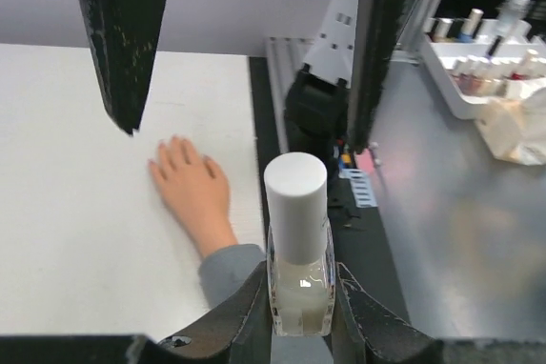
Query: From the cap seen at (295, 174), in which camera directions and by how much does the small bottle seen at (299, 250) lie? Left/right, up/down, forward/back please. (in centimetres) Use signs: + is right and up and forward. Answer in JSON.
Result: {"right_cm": 0.1, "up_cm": -2.0, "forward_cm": 1.4}
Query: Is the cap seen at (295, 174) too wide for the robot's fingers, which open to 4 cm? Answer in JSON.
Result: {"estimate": false}
